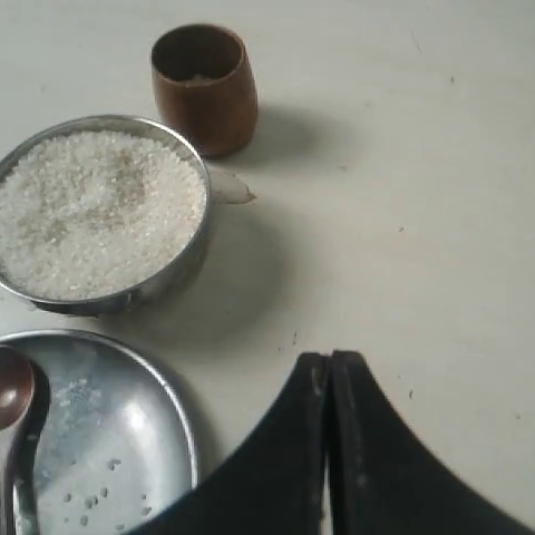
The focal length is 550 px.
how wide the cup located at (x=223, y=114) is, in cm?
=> 7.0
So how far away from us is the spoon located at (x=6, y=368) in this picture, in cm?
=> 33.1
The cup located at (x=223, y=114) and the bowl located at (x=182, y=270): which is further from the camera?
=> cup
